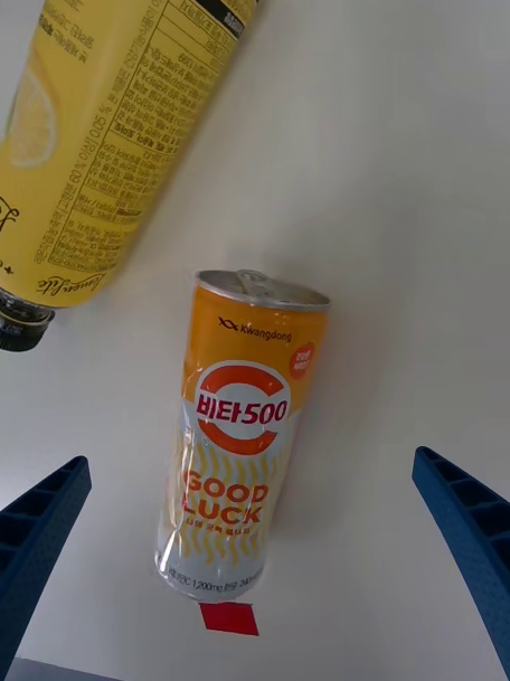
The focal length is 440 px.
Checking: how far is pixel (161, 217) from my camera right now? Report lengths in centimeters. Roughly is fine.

21 centimeters.

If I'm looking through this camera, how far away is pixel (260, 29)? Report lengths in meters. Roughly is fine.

0.18 meters.

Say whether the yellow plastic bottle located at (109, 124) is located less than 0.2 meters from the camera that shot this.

Yep.

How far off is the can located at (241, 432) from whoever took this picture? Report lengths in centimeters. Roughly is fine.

16 centimeters.

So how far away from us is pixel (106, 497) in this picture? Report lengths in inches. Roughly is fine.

11 inches.

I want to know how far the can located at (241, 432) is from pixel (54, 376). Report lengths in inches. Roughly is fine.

7 inches.

